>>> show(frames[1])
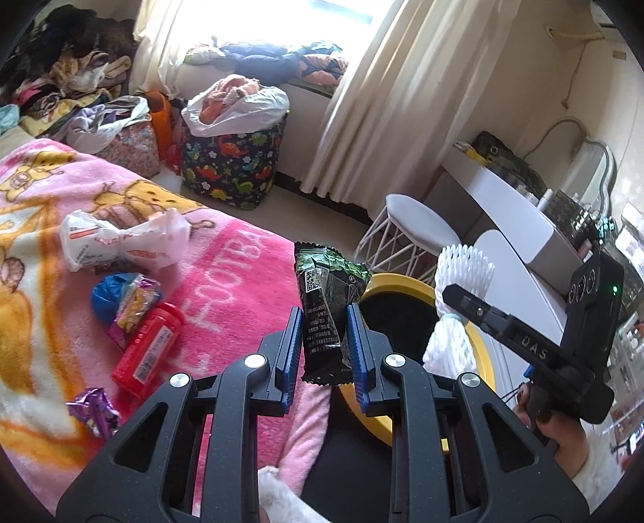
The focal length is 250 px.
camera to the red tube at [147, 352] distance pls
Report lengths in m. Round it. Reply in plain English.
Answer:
The picture puts the red tube at [147, 352] at a depth of 0.16 metres.
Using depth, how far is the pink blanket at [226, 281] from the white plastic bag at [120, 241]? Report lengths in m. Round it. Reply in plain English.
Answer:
The direct distance between the pink blanket at [226, 281] and the white plastic bag at [120, 241] works out to 0.14 metres.
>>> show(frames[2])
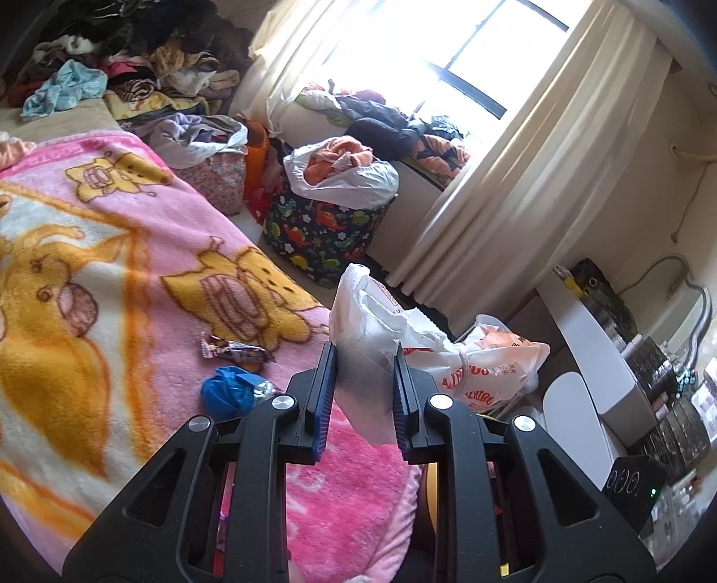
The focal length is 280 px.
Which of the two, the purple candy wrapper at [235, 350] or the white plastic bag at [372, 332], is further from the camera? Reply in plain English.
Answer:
Given the purple candy wrapper at [235, 350] and the white plastic bag at [372, 332], the farther one from the lens is the purple candy wrapper.
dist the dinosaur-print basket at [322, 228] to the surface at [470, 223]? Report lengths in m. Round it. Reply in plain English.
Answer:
Measured point to point, the dinosaur-print basket at [322, 228] and the surface at [470, 223] are 0.69 metres apart.
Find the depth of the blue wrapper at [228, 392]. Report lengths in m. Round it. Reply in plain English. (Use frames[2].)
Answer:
From where the picture was taken, the blue wrapper at [228, 392] is about 0.21 metres away.
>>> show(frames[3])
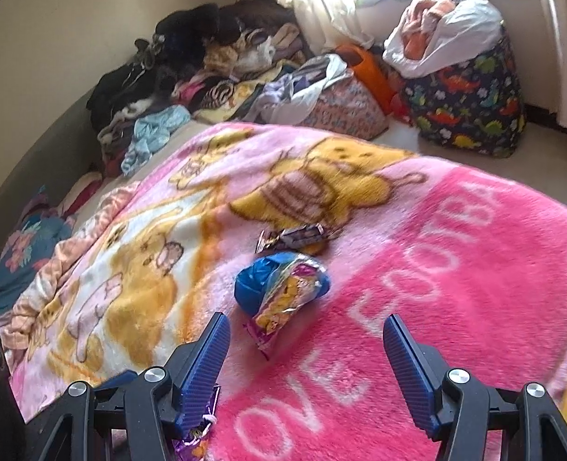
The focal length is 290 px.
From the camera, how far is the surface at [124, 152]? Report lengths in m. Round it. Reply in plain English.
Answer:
The z-distance from the camera to the surface at [124, 152] is 1.25 metres.
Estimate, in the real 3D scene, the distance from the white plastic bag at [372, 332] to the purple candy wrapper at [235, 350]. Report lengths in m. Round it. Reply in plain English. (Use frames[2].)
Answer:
The real-world distance between the white plastic bag at [372, 332] and the purple candy wrapper at [235, 350] is approximately 0.21 metres.
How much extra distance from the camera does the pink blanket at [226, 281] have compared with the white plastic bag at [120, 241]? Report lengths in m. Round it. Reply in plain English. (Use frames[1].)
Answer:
The distance from the camera to the pink blanket at [226, 281] minus the distance to the white plastic bag at [120, 241] comes out to 0.08 metres.
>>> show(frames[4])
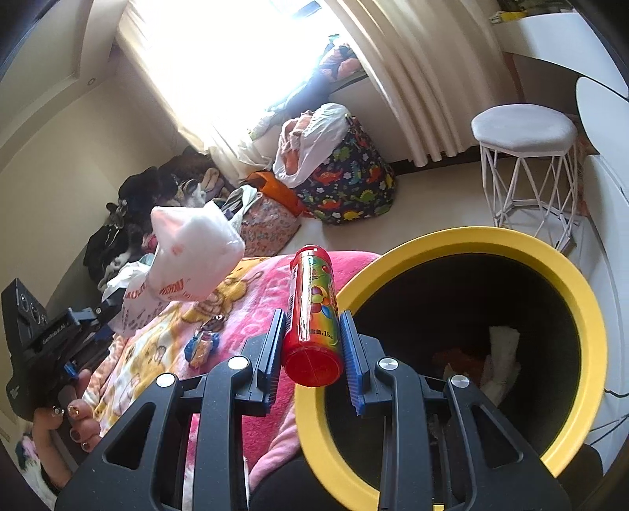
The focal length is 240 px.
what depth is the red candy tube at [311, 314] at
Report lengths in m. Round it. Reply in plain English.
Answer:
The red candy tube at [311, 314] appears at a camera distance of 0.11 metres.
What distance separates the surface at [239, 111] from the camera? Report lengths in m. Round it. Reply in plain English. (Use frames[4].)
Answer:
In camera coordinates, the surface at [239, 111] has a depth of 1.60 metres.
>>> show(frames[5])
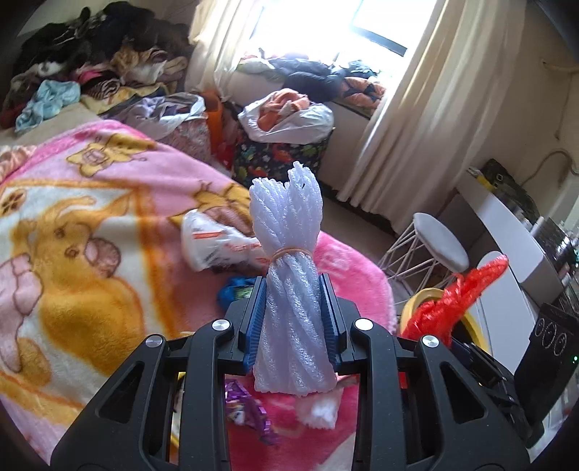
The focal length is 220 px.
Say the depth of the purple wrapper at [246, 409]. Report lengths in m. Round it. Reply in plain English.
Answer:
From the look of it, the purple wrapper at [246, 409] is 0.14 metres from the camera.
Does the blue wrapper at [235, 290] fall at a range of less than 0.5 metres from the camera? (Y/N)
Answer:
Y
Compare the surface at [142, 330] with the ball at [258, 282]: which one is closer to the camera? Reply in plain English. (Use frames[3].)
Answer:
From the camera's viewpoint, the closer of the surface at [142, 330] and the ball at [258, 282] is the ball at [258, 282].
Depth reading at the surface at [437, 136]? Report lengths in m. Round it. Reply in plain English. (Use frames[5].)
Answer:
Along the camera's viewing axis, the surface at [437, 136] is 1.03 metres out.
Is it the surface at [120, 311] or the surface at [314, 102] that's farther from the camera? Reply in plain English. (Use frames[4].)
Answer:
Between the surface at [120, 311] and the surface at [314, 102], the greater distance from the camera belongs to the surface at [314, 102].
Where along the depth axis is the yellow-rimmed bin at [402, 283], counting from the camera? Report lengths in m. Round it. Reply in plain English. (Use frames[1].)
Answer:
The estimated depth of the yellow-rimmed bin at [402, 283] from the camera is 0.37 metres.
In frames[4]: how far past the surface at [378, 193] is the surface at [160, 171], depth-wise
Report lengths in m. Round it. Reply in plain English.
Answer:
The offset in depth of the surface at [160, 171] relative to the surface at [378, 193] is 0.30 metres.
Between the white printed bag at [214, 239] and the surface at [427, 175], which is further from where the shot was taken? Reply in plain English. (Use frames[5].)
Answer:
Of the pair the surface at [427, 175] and the white printed bag at [214, 239], the one farther out is the surface at [427, 175].
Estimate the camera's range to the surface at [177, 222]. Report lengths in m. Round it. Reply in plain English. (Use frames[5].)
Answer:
The surface at [177, 222] lies at roughly 0.28 metres from the camera.
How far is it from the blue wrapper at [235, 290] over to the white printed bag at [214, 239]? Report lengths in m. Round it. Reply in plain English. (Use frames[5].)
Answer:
From the blue wrapper at [235, 290] to the white printed bag at [214, 239] it is 0.06 metres.
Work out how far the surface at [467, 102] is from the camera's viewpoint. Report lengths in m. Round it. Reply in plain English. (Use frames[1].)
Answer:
The camera is separated from the surface at [467, 102] by 0.95 metres.
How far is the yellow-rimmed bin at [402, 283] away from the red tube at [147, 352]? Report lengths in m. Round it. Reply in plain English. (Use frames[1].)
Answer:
The yellow-rimmed bin at [402, 283] and the red tube at [147, 352] are 0.35 metres apart.
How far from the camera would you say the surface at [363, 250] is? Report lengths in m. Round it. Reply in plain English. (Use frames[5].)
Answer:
The distance between the camera and the surface at [363, 250] comes out to 1.30 metres.
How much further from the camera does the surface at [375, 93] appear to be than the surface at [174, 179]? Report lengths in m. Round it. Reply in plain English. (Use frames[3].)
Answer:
From the camera, the surface at [375, 93] is more distant than the surface at [174, 179] by 0.69 metres.
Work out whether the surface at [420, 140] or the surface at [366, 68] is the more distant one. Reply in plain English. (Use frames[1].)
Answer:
Ranking the surface at [420, 140] and the surface at [366, 68] by depth, the farther comes out as the surface at [420, 140].
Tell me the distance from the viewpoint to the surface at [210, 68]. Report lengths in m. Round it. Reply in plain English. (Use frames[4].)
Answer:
The surface at [210, 68] has a depth from the camera of 1.43 metres.
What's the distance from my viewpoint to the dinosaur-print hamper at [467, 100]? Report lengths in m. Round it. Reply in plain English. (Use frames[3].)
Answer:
The dinosaur-print hamper at [467, 100] is at a depth of 0.77 metres.
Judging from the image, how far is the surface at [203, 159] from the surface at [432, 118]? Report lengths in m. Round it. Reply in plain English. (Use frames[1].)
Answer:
Taking depth into account, the surface at [203, 159] and the surface at [432, 118] are 1.14 metres apart.
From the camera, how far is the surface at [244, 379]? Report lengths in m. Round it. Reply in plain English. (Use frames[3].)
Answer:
From the look of it, the surface at [244, 379] is 0.19 metres from the camera.
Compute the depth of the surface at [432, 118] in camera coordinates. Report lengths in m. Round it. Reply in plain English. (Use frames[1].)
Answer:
In camera coordinates, the surface at [432, 118] has a depth of 1.02 metres.
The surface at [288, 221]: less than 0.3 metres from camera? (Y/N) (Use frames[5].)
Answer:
Y
